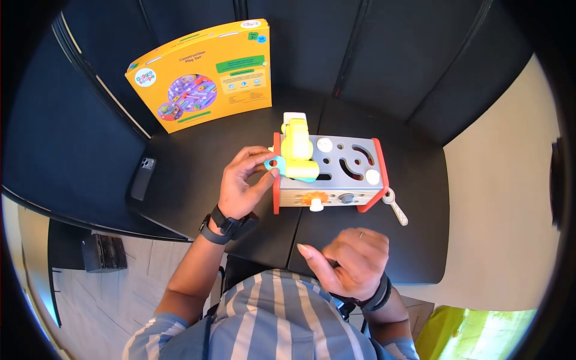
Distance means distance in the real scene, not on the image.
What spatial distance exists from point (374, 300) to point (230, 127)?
600 millimetres

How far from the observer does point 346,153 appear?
0.375 m

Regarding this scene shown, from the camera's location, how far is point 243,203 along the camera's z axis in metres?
0.306

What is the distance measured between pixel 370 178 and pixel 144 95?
0.622 meters

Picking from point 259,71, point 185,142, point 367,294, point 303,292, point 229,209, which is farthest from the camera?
point 185,142

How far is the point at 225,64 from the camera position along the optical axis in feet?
1.281

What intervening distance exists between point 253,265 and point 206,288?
18.0cm

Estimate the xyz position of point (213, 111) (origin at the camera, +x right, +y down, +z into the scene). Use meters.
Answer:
(-0.230, -0.242, 0.543)

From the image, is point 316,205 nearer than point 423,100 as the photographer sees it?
Yes

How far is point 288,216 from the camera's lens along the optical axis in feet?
1.549

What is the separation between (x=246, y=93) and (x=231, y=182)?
352mm

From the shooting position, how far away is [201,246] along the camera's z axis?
314mm

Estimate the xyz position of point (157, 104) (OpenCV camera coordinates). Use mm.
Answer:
(-379, -243, 420)

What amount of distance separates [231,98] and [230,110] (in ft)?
0.158

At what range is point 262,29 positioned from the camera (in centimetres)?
31.7

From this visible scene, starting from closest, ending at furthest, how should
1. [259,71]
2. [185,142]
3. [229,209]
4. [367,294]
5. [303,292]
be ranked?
[367,294], [229,209], [303,292], [259,71], [185,142]

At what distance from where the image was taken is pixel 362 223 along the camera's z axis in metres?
0.506

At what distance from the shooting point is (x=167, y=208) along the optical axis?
0.479 metres

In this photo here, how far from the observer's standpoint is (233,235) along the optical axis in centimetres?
36.1

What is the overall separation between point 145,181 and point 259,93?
1.557ft

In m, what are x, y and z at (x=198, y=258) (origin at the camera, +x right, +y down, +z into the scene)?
(-0.163, 0.141, 0.309)

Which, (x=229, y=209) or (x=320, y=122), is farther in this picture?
(x=320, y=122)

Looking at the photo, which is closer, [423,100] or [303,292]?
[303,292]
